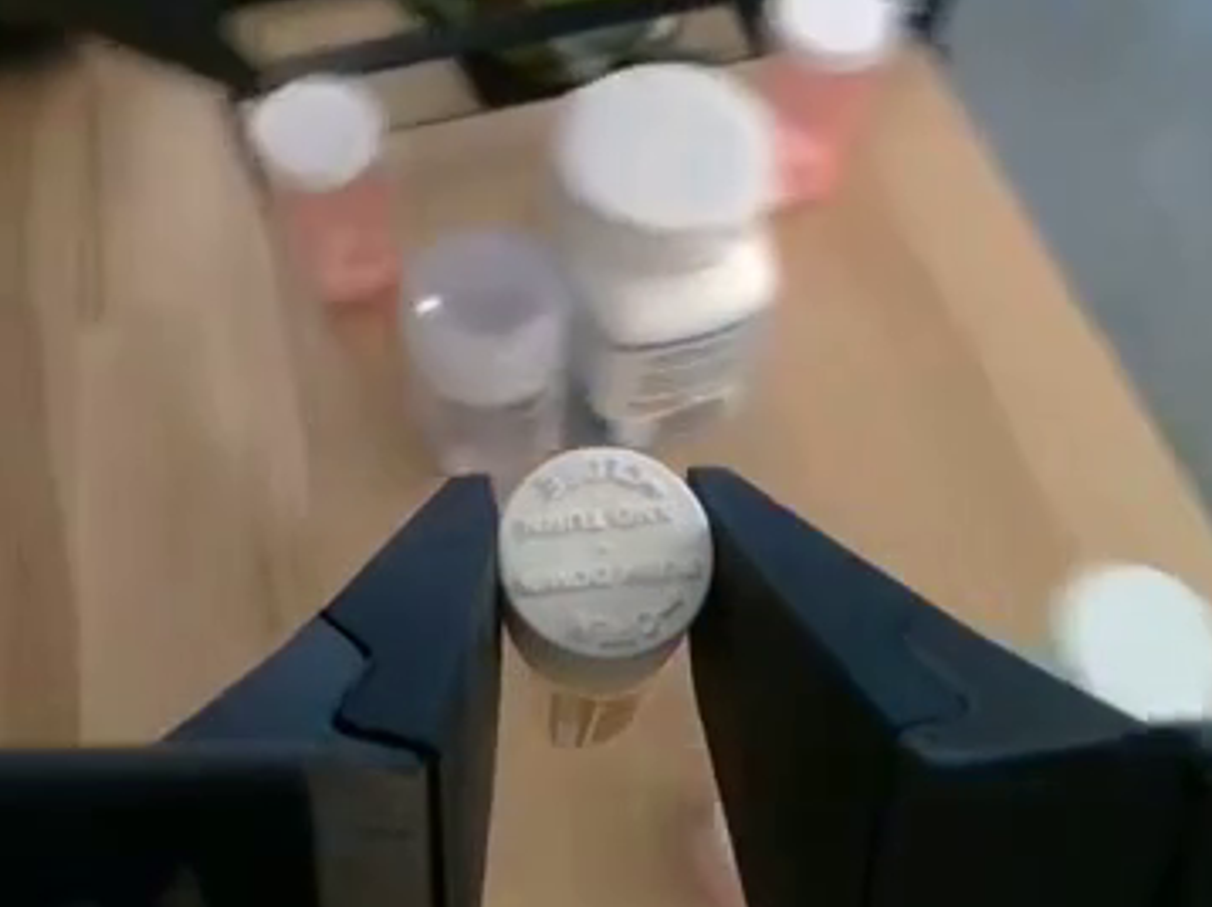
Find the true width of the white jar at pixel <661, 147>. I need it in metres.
0.040 m
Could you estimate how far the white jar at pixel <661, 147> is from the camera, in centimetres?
19.9 cm
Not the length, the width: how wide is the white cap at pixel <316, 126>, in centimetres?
2.7 cm
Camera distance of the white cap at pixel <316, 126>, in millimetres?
234 mm
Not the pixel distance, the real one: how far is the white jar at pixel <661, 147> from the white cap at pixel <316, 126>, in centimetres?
7.7 cm
